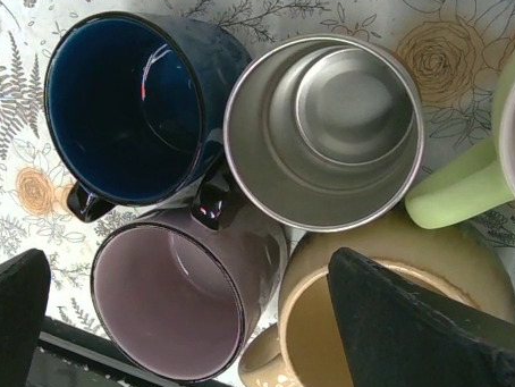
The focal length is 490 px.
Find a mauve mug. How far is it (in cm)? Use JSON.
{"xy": [184, 277], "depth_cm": 31.7}
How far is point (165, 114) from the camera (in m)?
0.30
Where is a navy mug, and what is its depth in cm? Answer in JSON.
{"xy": [144, 69], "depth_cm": 29.5}
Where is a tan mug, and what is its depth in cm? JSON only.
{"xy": [294, 359], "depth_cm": 22.1}
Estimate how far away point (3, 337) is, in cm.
11.4
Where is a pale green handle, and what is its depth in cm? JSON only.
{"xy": [464, 188], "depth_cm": 16.9}
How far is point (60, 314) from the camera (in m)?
0.42
